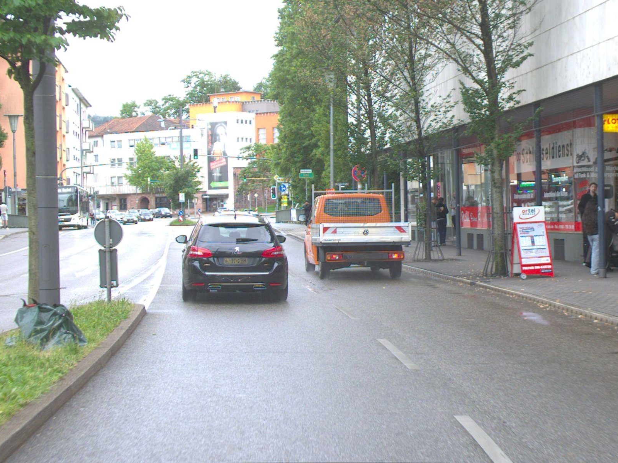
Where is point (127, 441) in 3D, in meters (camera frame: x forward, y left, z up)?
(8.93, 1.22, -1.40)

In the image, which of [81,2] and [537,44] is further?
[537,44]

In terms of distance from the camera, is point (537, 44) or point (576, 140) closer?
point (537, 44)

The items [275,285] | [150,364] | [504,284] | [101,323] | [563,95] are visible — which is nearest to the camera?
[150,364]

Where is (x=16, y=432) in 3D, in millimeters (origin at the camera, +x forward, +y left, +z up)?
(8512, 1876, -1282)

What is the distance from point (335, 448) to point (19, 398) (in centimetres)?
243

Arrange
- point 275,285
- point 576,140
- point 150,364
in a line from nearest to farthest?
point 150,364
point 275,285
point 576,140

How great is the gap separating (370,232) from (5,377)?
17972 mm

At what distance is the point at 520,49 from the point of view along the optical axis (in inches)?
1245

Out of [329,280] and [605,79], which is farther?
[329,280]

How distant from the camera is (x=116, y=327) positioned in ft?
50.7

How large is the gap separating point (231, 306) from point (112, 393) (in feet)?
33.0

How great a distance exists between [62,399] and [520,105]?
23.1 metres

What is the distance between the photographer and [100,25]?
43.5ft

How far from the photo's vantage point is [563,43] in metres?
27.9

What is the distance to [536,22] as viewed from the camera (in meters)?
30.0

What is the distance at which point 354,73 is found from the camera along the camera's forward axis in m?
43.0

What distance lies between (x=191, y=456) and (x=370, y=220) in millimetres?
22252

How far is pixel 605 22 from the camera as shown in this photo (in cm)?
2512

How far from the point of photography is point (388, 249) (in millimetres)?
30450

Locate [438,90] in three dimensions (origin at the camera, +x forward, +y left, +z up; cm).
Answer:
(4190, -412, 443)

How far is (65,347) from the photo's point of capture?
506 inches

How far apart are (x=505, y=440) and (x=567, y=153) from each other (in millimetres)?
25515
